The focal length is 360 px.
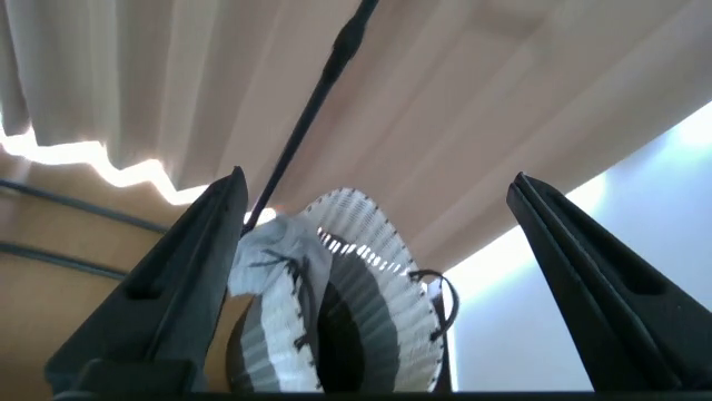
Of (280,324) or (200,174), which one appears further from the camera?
(200,174)

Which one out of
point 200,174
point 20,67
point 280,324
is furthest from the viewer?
point 200,174

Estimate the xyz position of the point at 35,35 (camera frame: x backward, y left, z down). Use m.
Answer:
(-0.763, 0.678, -0.359)

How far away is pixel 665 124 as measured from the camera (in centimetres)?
87.0

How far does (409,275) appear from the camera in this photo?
805 mm

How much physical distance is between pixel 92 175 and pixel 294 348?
0.792 meters

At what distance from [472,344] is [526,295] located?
0.762 ft

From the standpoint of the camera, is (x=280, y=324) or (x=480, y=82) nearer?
(x=280, y=324)

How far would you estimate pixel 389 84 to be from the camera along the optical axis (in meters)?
0.893

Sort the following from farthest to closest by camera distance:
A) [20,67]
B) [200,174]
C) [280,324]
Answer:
[200,174] > [20,67] > [280,324]

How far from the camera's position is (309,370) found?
55.3 cm

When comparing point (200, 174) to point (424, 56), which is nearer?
point (424, 56)

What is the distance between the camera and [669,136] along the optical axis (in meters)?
0.862

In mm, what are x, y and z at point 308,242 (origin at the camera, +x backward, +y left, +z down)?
(-620, 75, 67)

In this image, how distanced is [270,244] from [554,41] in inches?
29.39

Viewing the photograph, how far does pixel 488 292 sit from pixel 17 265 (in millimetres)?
1226

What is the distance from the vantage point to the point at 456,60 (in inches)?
33.35

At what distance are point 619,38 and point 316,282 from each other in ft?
2.671

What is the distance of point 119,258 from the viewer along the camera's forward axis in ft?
2.992

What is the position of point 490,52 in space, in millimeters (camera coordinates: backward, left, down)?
(-831, -318, -348)

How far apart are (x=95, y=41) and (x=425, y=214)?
3.315ft

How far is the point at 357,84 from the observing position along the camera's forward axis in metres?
0.888

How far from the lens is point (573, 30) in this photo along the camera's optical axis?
775 mm
